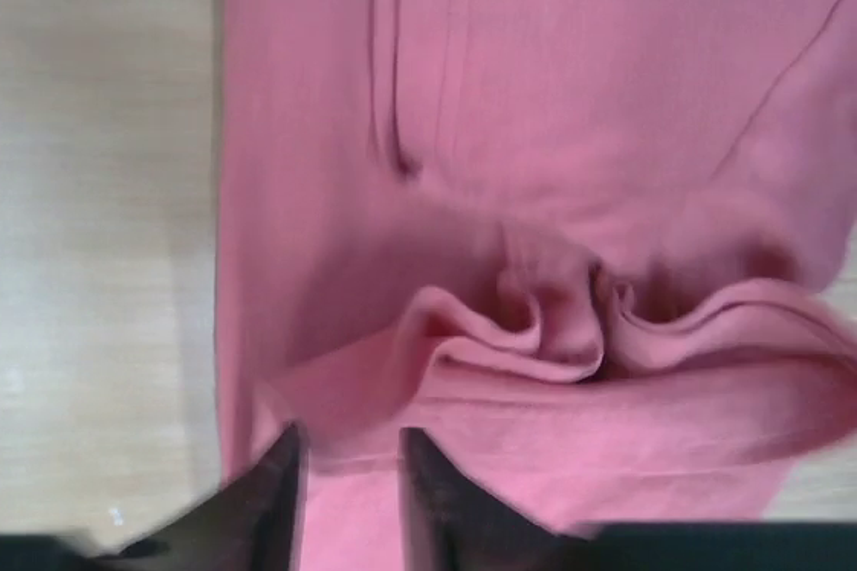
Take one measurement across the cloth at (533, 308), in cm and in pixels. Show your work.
Physical size: about 21.6 cm
Edges: (217, 308), (828, 308)
Size in pixels = 828 - 217 = 611 px
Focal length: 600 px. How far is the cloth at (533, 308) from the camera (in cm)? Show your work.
Depth = focal length * physical size / size in pixels = 600 * 21.6 / 611 = 21.2 cm
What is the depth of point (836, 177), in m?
0.23
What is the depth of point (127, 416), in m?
0.22
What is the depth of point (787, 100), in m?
0.20
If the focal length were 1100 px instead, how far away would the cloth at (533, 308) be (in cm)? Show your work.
Depth = focal length * physical size / size in pixels = 1100 * 21.6 / 611 = 38.9 cm
